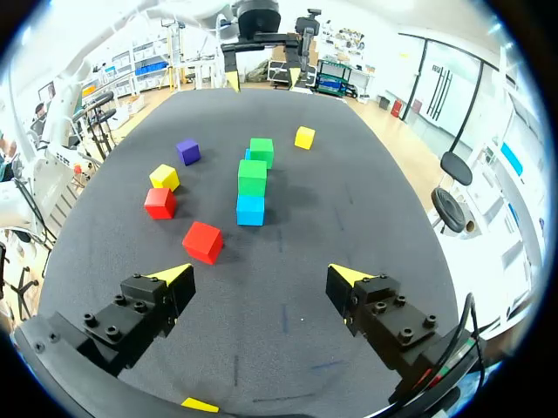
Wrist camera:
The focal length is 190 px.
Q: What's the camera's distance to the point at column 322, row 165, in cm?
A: 30.9 cm.
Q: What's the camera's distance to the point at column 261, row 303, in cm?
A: 16.1 cm.
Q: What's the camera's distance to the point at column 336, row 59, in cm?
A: 307.8 cm.
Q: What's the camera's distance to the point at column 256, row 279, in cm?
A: 17.7 cm.
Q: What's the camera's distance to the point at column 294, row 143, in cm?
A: 34.9 cm.
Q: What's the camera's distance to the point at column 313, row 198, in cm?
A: 25.7 cm.
